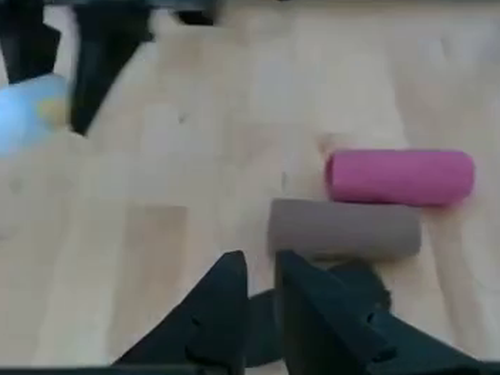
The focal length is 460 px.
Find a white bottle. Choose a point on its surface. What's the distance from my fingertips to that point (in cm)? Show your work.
Where the fingertips would meet: at (259, 265), depth ≈ 11.0 cm
White bottle: at (9, 117), depth ≈ 23.8 cm
Forward = object depth - fingertip depth = 23.8 - 11.0 = 12.8 cm
Right of the fingertips ≈ -11.8 cm
Down from the fingertips ≈ -5.4 cm
Distance = √(forward² + right² + down²) = √(12.8² + (-11.8)² + (-5.4)²) = 18.2 cm
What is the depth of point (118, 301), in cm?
32.8
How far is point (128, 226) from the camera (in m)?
0.362
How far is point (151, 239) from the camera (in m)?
0.356
